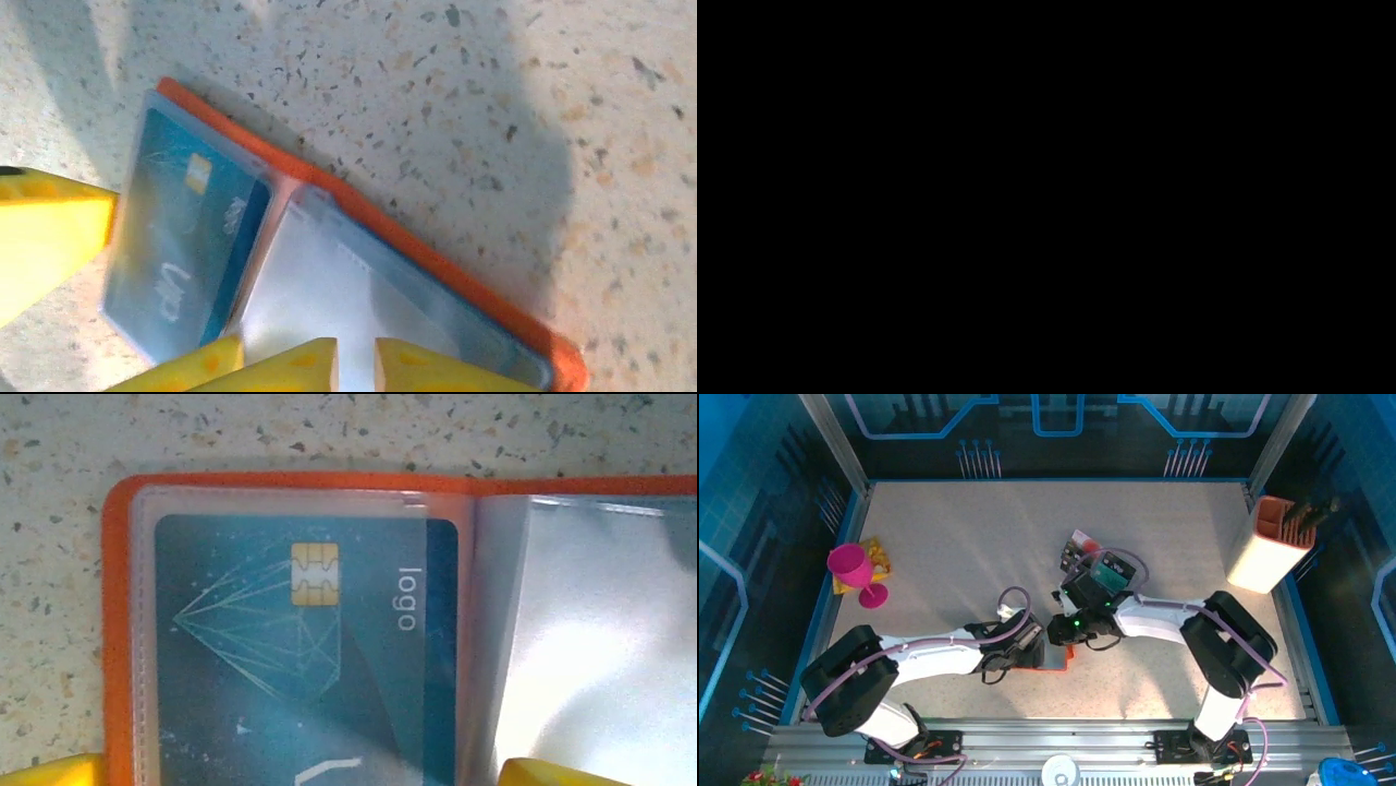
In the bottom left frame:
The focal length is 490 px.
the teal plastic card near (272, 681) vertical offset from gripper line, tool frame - 20 mm up.
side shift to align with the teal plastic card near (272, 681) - 6 mm left.
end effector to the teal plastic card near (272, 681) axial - 5 mm.
